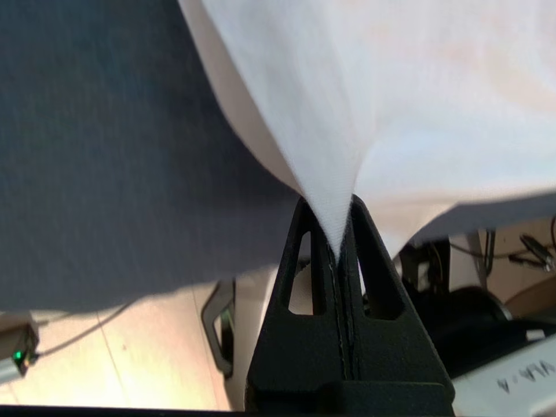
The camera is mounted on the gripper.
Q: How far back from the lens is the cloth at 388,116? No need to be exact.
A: 6 inches, roughly.
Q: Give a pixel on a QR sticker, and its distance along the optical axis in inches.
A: I don't see a QR sticker.
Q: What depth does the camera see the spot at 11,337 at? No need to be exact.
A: 30 inches, roughly.
